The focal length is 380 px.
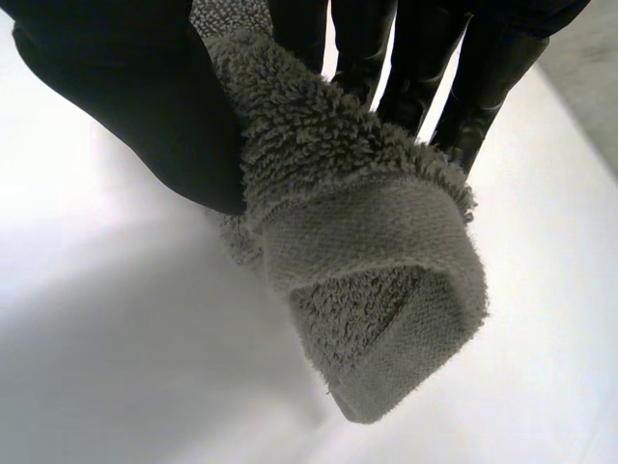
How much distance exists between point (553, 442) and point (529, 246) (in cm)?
19.2

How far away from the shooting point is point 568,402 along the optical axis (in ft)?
1.188

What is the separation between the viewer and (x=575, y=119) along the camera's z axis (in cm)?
58.0

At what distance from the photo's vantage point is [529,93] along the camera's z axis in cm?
53.7

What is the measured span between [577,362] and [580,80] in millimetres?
439

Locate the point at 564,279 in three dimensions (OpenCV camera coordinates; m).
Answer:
(0.289, 0.057, 0.421)

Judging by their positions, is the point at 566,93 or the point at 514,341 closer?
the point at 514,341

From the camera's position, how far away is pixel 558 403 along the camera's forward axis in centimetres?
35.7

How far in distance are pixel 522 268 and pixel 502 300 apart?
0.053 m

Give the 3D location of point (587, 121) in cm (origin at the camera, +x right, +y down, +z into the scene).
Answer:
(44.1, -16.8, 58.8)

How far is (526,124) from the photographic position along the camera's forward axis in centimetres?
50.4

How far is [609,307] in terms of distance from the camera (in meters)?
0.439

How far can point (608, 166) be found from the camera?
0.559 meters

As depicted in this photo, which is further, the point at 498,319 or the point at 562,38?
the point at 562,38

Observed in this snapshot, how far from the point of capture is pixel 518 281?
391 millimetres

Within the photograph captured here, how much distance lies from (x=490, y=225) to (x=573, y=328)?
139mm
